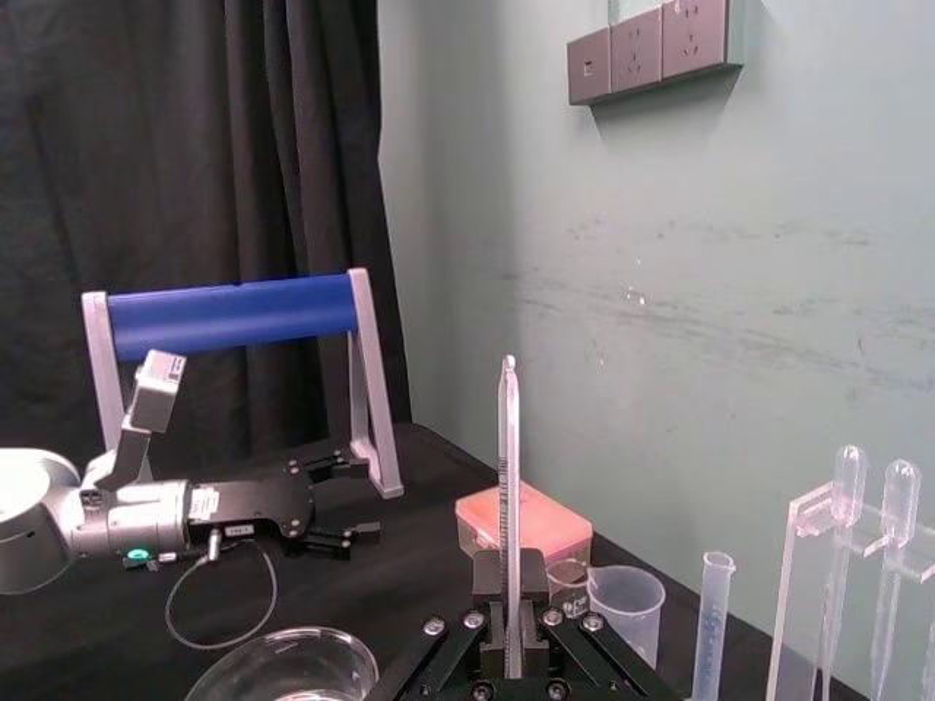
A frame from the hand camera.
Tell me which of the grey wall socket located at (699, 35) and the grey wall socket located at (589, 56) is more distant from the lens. The grey wall socket located at (589, 56).
